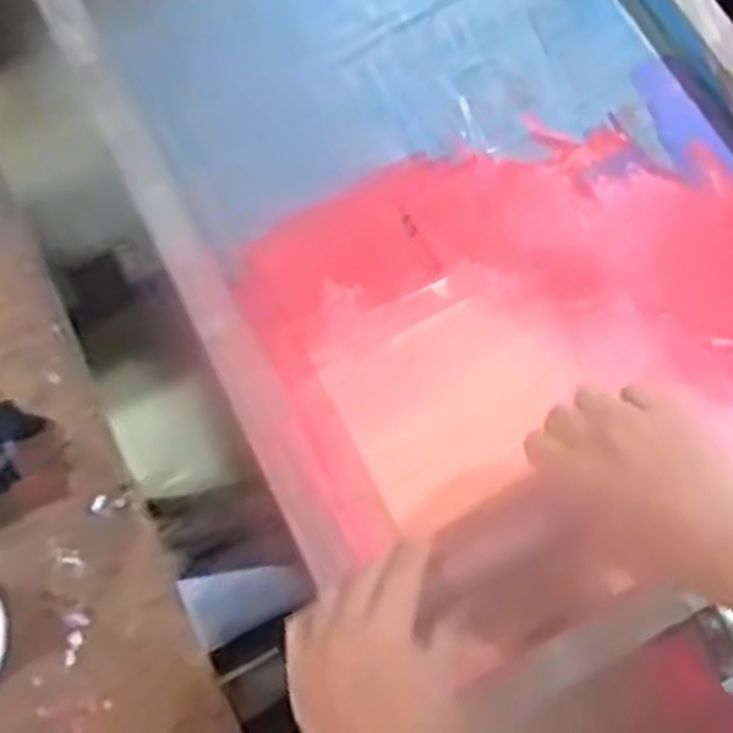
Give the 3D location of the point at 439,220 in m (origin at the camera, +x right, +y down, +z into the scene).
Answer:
(0.057, -0.107, 0.706)

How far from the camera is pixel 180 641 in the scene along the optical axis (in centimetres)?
62.0

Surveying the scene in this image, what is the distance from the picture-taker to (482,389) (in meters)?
0.664

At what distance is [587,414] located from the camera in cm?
52.4

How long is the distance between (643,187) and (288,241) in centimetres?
26.1

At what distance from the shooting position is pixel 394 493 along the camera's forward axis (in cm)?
64.1

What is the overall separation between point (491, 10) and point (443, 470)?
1.259 feet

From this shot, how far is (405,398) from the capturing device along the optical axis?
2.191 feet

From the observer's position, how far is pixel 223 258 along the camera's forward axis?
2.294 ft

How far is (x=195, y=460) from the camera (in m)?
1.259

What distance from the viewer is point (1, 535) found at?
684 mm

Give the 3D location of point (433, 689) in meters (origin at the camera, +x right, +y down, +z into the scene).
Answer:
(0.038, 0.165, 0.503)

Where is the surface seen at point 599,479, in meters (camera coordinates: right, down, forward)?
(0.125, 0.059, 0.503)

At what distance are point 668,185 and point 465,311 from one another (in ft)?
0.586

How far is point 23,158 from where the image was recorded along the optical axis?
1.403 metres

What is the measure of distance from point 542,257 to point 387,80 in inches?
7.69

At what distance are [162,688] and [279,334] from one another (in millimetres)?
232
